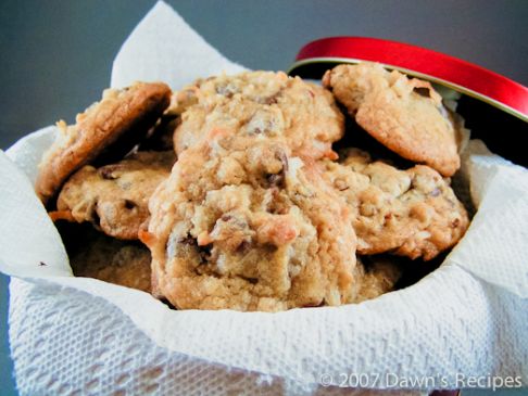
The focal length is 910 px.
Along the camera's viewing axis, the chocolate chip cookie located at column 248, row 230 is 29.6 cm out.
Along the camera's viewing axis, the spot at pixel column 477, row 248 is 32.6 cm out.
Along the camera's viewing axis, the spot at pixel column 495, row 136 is 40.5 cm out.
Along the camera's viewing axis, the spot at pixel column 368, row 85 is 36.2 cm out.
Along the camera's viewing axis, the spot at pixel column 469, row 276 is 31.8 cm out.
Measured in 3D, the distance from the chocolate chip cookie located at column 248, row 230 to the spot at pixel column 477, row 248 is 8.7 cm.
